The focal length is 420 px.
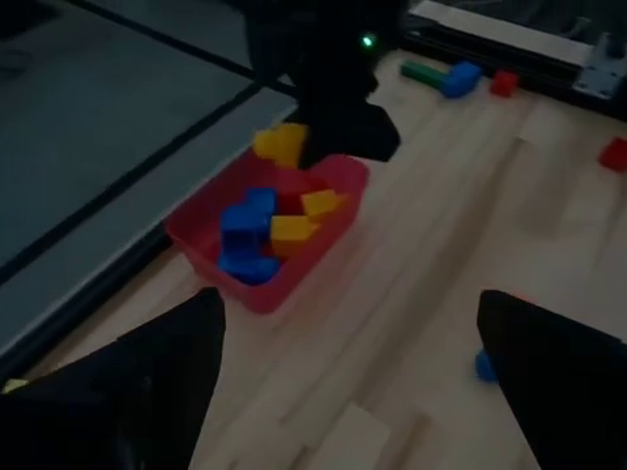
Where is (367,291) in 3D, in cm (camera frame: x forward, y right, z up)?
(42.6, 5.5, -5.7)

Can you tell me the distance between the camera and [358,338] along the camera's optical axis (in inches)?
15.54

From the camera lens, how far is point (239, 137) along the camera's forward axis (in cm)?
194.7

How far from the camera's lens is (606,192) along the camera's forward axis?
1.637ft

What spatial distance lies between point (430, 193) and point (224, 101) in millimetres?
1830

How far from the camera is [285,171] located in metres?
0.50

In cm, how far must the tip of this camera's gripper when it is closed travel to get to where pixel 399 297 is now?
32.2

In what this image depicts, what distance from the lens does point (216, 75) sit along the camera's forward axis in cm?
227.7

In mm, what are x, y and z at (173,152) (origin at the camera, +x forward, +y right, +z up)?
(1899, -626, 370)

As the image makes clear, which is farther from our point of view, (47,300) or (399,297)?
(47,300)

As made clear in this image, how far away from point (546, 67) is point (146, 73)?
216.6cm

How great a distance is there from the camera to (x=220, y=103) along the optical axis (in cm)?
211.8

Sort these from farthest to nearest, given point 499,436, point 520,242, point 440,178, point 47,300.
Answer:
point 47,300
point 440,178
point 520,242
point 499,436

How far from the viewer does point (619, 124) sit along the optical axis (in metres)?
0.57

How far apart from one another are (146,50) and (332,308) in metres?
2.53

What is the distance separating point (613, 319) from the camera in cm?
39.8

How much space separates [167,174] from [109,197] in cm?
25.1

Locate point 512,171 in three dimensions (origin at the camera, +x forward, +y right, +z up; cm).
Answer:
(52.5, 25.0, 7.9)

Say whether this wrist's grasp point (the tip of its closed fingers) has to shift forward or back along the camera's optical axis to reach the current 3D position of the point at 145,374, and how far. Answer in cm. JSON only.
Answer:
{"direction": "back", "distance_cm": 4.4}

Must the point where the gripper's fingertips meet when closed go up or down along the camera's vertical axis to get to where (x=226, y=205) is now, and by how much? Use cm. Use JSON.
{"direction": "up", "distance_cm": 5.1}

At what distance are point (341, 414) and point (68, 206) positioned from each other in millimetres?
1705

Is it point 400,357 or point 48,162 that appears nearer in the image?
point 400,357

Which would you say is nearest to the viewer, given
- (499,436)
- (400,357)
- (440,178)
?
(499,436)

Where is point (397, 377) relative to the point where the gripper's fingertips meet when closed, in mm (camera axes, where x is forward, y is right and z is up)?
(261, 62, -106)

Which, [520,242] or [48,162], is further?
[48,162]

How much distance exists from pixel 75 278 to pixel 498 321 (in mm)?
1646

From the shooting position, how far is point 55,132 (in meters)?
2.00
